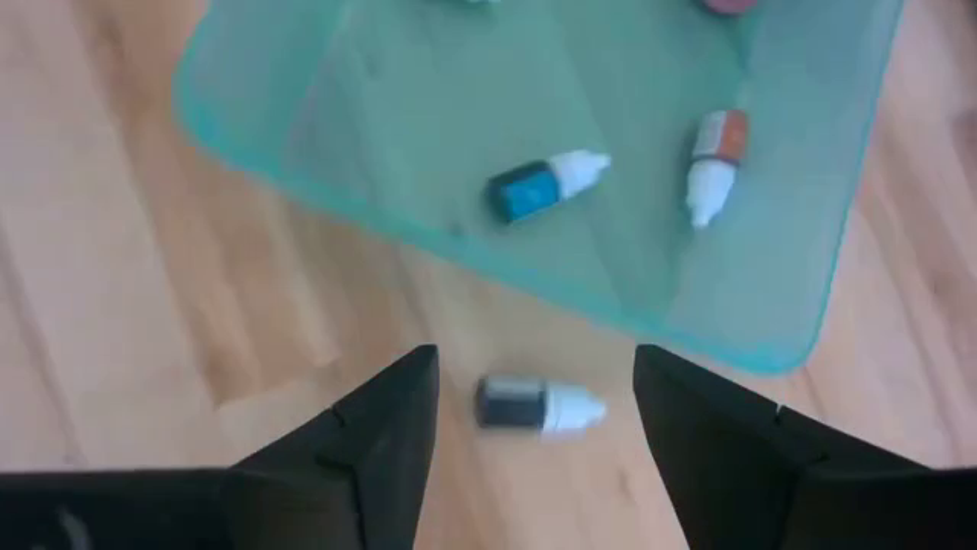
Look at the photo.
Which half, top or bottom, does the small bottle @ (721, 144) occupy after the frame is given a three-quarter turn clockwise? top
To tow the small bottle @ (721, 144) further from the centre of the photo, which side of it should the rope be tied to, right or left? right
